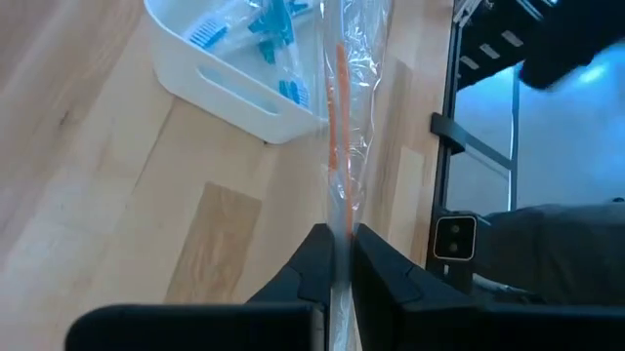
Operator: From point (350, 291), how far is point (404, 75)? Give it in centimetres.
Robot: 33.0 centimetres
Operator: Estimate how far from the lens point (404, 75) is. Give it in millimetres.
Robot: 368 millimetres
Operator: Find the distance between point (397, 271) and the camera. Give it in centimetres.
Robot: 7.1 centimetres
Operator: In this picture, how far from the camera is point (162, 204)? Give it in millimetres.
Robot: 220 millimetres
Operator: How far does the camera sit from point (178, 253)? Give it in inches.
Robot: 8.6 inches
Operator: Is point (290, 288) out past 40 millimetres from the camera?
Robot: yes
